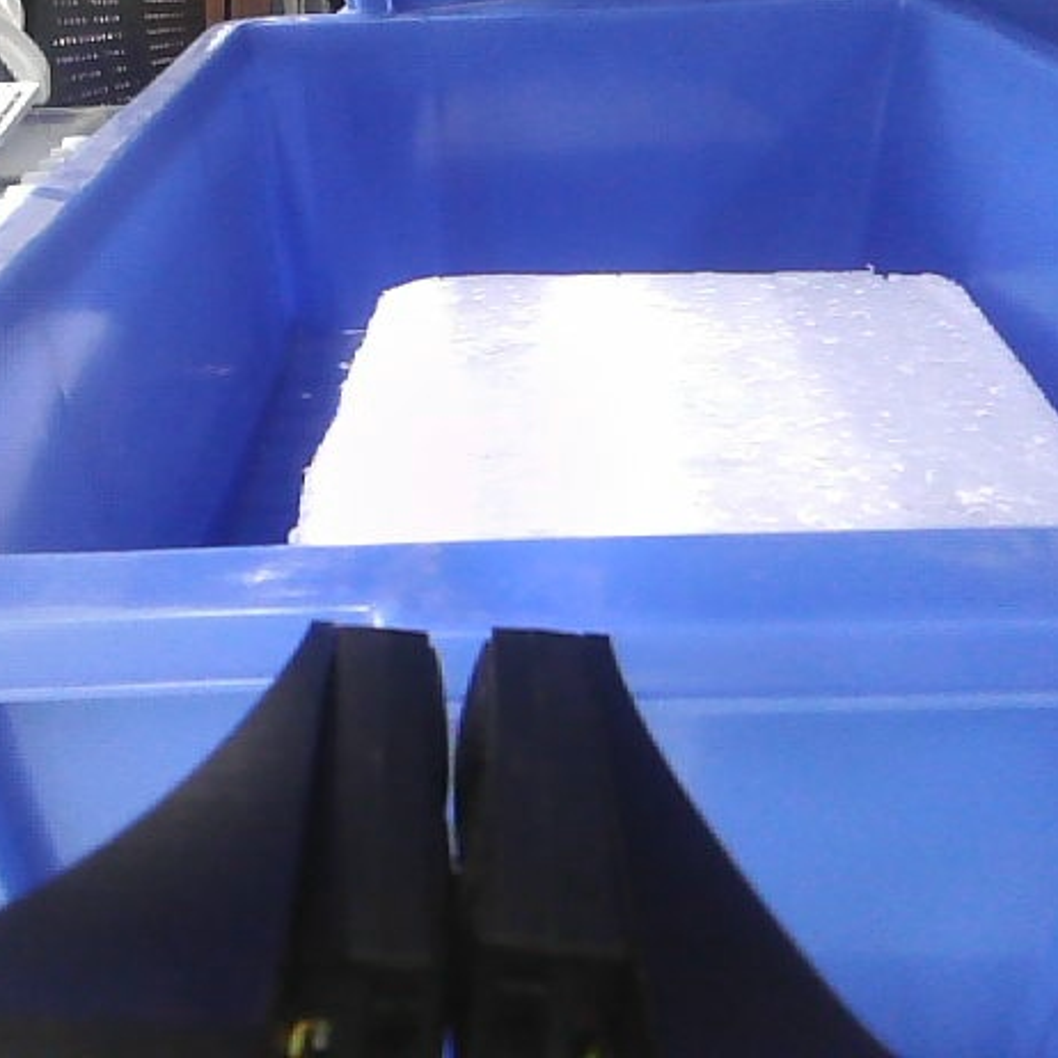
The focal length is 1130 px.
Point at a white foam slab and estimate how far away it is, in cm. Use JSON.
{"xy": [518, 406], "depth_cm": 39.3}
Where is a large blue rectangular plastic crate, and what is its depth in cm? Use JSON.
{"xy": [3, 690], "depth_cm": 16.2}
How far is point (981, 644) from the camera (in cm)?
14.8
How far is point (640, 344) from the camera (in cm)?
43.0
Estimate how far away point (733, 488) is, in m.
0.338
